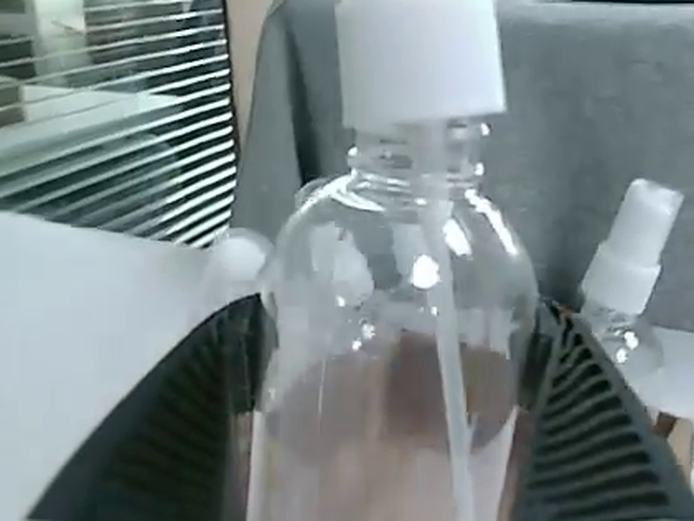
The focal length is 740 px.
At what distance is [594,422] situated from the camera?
97 mm

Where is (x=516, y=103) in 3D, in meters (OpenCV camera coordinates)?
(0.098, -0.091, 0.420)

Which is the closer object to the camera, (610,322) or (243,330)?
(243,330)

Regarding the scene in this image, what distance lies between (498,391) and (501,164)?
33.5cm

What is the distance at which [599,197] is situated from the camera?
1.377ft

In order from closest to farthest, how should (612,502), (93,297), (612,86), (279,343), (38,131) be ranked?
(612,502)
(279,343)
(612,86)
(93,297)
(38,131)

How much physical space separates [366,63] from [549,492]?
2.37 inches

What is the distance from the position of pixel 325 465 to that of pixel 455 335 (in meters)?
0.033

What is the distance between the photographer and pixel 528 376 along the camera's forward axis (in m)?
0.121

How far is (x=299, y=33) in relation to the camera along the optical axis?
20.05 inches

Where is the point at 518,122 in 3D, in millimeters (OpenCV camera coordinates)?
(100, -80, 424)

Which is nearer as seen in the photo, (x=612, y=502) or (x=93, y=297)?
(x=612, y=502)

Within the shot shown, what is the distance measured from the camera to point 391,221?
10.9cm

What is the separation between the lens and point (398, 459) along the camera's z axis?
0.123 m

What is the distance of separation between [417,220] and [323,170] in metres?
0.434

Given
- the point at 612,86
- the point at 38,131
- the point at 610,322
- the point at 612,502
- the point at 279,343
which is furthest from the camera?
the point at 38,131

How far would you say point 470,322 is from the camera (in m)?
0.113

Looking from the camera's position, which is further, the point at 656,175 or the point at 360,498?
the point at 656,175

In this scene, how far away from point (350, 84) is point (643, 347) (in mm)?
194

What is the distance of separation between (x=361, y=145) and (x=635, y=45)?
0.328m

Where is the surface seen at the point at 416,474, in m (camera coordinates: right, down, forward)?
(0.012, 0.035, 0.125)

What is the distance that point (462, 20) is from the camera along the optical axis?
0.097 meters

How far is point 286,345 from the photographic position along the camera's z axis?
0.118 meters
